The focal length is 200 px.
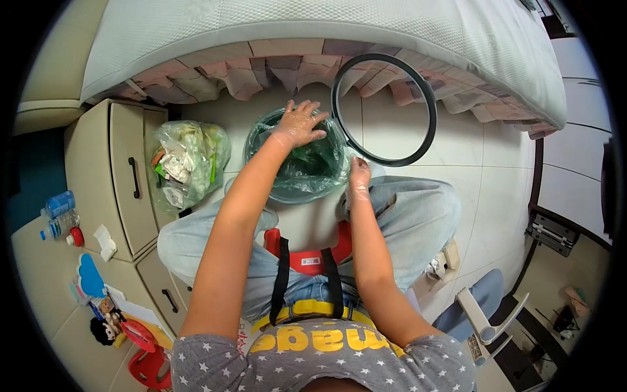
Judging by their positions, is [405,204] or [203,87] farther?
[203,87]

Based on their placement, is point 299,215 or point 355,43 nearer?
point 355,43

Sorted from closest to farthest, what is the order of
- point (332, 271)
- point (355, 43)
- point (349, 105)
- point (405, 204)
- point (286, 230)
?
1. point (355, 43)
2. point (405, 204)
3. point (332, 271)
4. point (349, 105)
5. point (286, 230)

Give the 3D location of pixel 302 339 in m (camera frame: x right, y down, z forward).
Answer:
(-0.013, 0.197, 0.208)

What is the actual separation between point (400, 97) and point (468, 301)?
0.801 m

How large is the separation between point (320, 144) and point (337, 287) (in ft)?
1.265

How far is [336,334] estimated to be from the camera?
0.712 ft

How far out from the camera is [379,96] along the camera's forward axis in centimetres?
72.8

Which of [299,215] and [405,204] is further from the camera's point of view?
[299,215]

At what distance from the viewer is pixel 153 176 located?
1.793 ft

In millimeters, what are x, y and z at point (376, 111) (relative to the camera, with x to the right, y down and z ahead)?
(262, -319, 756)

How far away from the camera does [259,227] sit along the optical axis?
28.16 inches

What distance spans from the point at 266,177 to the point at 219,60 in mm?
297

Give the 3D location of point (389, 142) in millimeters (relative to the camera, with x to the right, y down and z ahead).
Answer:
(320, -196, 783)

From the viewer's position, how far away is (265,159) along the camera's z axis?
1.194 feet

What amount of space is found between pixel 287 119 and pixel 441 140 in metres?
0.822

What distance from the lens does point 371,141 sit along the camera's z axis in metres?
0.805

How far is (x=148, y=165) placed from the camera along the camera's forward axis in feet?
1.687

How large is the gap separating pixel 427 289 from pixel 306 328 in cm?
104.4

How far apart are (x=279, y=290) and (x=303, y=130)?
0.388m

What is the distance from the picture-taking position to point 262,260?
49.3cm

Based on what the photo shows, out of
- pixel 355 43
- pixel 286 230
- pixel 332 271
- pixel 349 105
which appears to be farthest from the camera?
pixel 286 230

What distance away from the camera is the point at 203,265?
23.0 cm
